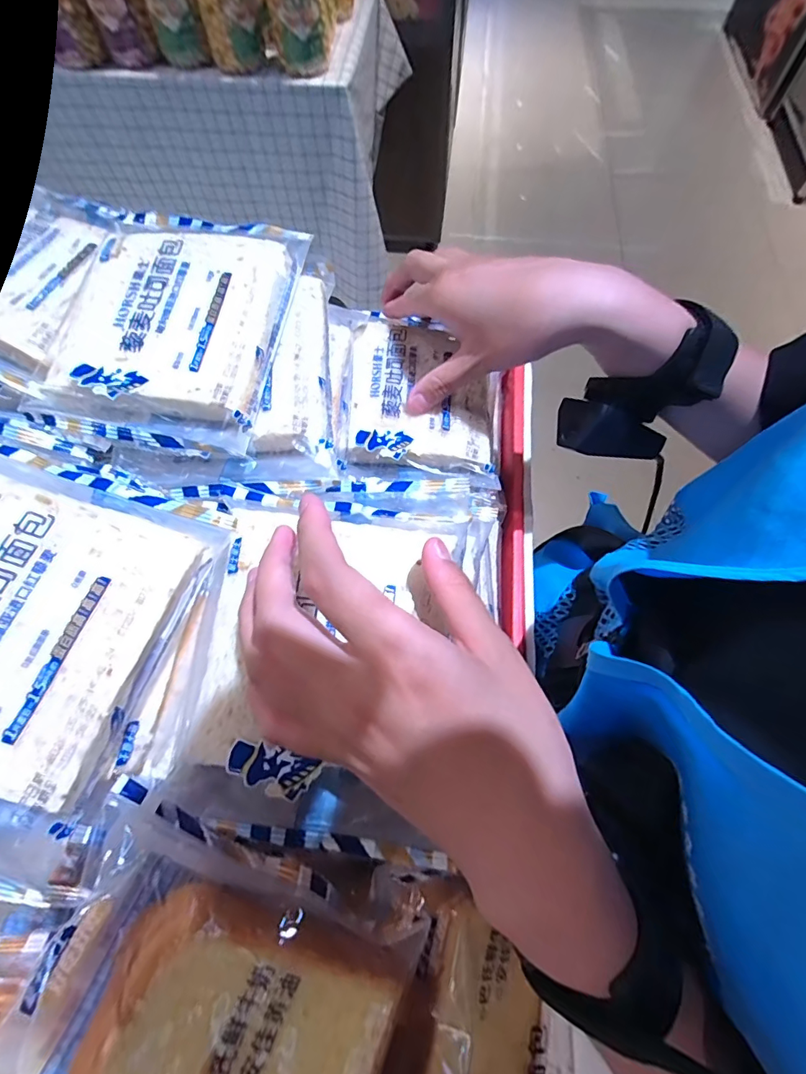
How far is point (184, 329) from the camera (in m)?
0.23
